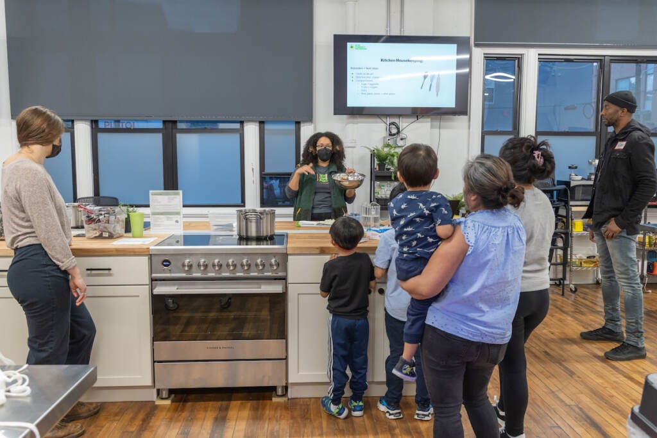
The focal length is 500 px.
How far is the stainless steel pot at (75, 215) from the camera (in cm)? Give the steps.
Endpoints: (73, 202), (77, 228)
Physical size: about 16.5 cm
Apparent size = sqrt((77 - 73)^2 + (228 - 202)^2) = 26 px
Distance from the camera = focal length * physical size / apparent size = 500 * 16.5 / 26 = 317.3 cm
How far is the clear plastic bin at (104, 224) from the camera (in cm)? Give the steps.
Endpoints: (83, 222), (125, 222)
Physical size: about 23.0 cm
Apparent size = 125 - 83 = 42 px
Distance from the camera = focal length * physical size / apparent size = 500 * 23.0 / 42 = 273.8 cm
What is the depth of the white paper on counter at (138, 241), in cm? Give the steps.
Endpoints: (114, 241), (154, 240)
Physical size: about 21.8 cm
Apparent size = sqrt((154 - 114)^2 + (241 - 240)^2) = 40 px
Distance from the camera = focal length * physical size / apparent size = 500 * 21.8 / 40 = 272.5 cm
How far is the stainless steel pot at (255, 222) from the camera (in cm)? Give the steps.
Endpoints: (236, 224), (275, 224)
Physical size: about 21.7 cm
Apparent size = 275 - 236 = 39 px
Distance from the camera = focal length * physical size / apparent size = 500 * 21.7 / 39 = 278.2 cm
